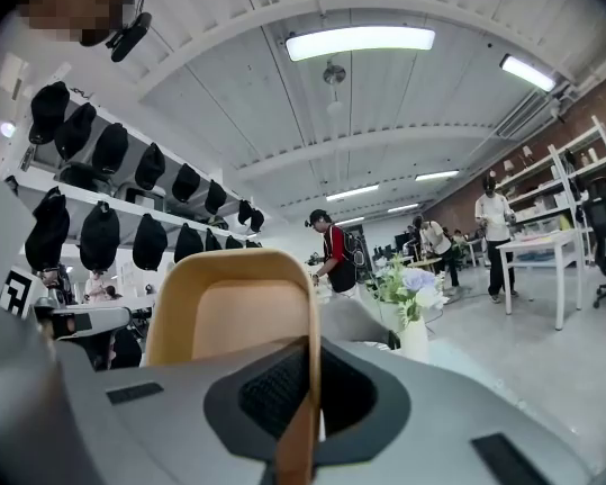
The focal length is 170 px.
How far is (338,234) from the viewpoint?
5.458 ft

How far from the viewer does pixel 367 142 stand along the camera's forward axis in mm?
2292

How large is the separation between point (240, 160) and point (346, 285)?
241.3 cm

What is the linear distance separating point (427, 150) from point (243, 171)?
3.521m

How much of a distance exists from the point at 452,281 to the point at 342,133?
10.265 feet

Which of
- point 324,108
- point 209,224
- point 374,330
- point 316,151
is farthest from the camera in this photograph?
point 316,151

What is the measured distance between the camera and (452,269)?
2.367m

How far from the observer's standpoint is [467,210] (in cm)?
333.3

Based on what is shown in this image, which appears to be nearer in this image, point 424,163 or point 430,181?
point 424,163

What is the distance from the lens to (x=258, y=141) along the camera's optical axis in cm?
219.7

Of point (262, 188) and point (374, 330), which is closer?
point (374, 330)

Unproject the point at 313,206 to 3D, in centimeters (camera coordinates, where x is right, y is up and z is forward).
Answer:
(28.6, 103.4, 482.8)

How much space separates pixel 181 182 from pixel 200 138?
151.2 centimetres

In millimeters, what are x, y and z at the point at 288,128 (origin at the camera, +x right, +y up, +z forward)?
(-209, 1531, 2081)

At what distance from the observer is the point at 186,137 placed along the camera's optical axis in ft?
5.473

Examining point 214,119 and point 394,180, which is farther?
point 394,180

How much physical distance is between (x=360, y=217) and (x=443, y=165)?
2.663 meters

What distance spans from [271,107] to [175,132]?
1.116m

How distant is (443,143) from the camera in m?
2.454

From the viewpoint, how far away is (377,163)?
318.0 cm

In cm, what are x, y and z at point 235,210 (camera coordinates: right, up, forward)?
(-76.3, 36.0, 186.0)

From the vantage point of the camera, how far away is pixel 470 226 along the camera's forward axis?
3.246m

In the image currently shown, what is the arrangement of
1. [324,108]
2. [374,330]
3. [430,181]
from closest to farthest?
[374,330]
[324,108]
[430,181]
